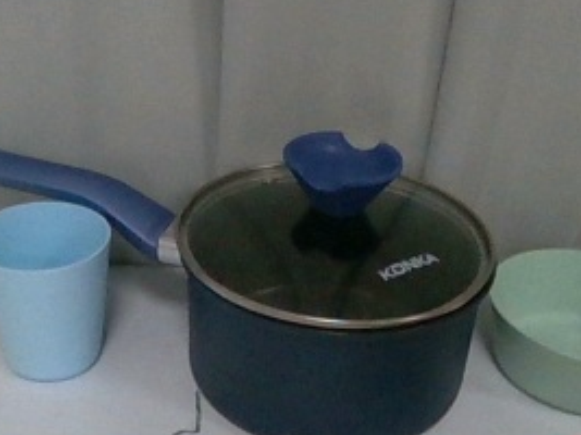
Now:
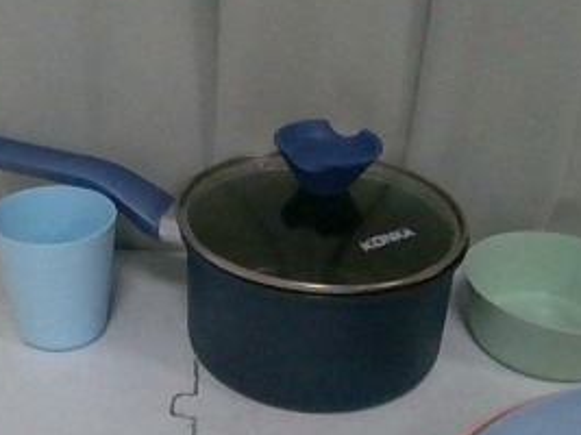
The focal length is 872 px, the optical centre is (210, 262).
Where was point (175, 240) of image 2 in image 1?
[174, 261]
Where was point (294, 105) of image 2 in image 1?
[305, 113]
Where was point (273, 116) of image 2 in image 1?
[281, 124]
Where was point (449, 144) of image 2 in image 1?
[472, 156]
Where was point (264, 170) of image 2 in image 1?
[271, 185]
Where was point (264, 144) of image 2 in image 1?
[272, 155]
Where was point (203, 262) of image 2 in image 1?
[205, 290]
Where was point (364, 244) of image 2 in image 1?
[383, 272]
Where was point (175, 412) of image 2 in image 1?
out of view
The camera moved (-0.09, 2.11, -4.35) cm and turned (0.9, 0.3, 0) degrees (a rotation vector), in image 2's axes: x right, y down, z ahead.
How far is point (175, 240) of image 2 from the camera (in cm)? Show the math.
In image 1: (174, 261)
Lens distortion: small
Without the rotation = (174, 261) rotated by (-0.9, -0.3, 0) degrees = (169, 275)
Disparity in y = 275 - 240 = 35 px
Pixels from centre = 275 - 262 = 13 px
Depth = (focal length * move down - pixels from centre * move ahead) / disparity = (872 * 2.11 - 13 * (-4.35)) / 35 = (1839.92 - (-56.55)) / 35 = 1896.47 / 35 = 54.2 cm
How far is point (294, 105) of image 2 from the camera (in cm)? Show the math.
In image 1: (305, 113)
Lens distortion: small
Without the rotation = (305, 113) rotated by (-0.9, -0.3, 0) degrees = (300, 127)
Disparity in y = 127 - 105 = 22 px
Pixels from centre = 127 - 262 = -135 px
Depth = (focal length * move down - pixels from centre * move ahead) / disparity = (872 * 2.11 - (-135) * (-4.35)) / 22 = (1839.92 - 587.25) / 22 = 1252.67 / 22 = 56.9 cm
